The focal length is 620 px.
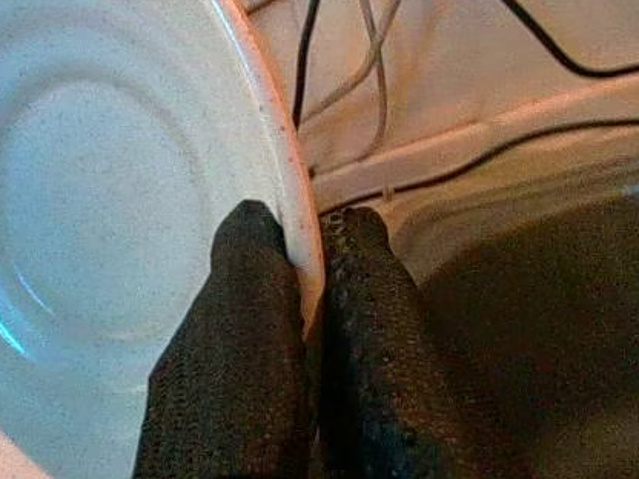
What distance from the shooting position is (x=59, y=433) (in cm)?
15.3

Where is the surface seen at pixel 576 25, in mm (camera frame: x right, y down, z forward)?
(179, -150, 432)

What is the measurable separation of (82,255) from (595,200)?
33.7 cm

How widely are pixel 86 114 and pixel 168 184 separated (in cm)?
2.6

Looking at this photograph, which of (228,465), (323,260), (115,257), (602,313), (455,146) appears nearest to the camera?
(228,465)

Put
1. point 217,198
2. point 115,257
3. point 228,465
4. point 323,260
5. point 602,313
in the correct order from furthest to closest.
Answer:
1. point 602,313
2. point 115,257
3. point 217,198
4. point 323,260
5. point 228,465

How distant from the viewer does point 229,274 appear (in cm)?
7.2

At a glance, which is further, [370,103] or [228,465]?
[370,103]

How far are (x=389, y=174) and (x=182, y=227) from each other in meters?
0.425

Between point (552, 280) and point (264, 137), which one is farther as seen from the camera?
point (552, 280)

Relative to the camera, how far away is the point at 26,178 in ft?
0.467

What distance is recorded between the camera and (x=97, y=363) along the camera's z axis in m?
0.149

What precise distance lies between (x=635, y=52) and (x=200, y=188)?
1.339ft

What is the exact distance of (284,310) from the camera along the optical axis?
0.070 m

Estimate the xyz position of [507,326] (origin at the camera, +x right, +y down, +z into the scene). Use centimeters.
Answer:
(11.8, 5.4, 40.4)

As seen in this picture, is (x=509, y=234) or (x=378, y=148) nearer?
(x=509, y=234)

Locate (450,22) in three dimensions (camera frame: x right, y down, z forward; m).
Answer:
(0.099, -0.165, 0.460)

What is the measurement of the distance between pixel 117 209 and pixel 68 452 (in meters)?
0.065

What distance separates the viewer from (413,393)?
0.063 metres

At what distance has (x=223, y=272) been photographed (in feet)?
0.239

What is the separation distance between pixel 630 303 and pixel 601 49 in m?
0.175

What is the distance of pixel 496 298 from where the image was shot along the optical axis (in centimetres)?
40.2

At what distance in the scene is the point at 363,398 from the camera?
0.211ft
